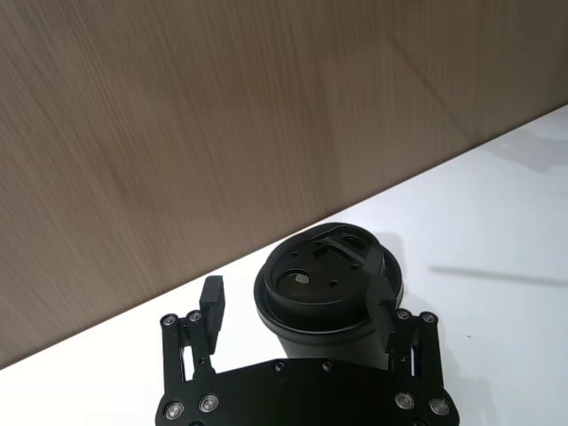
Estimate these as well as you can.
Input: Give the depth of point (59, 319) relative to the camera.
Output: 13.9 inches
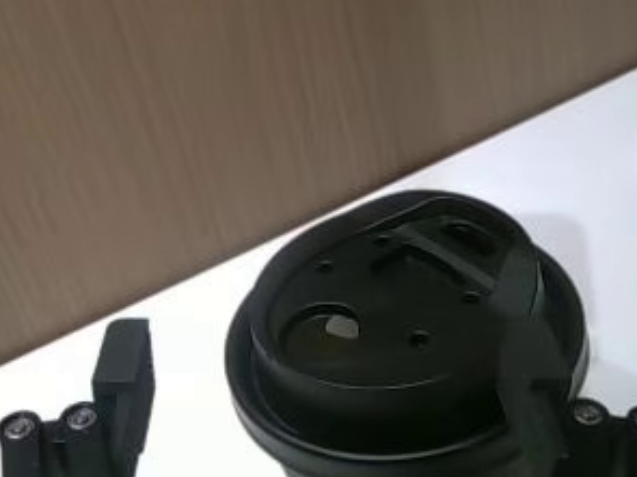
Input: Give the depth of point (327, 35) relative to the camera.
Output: 15.0 inches
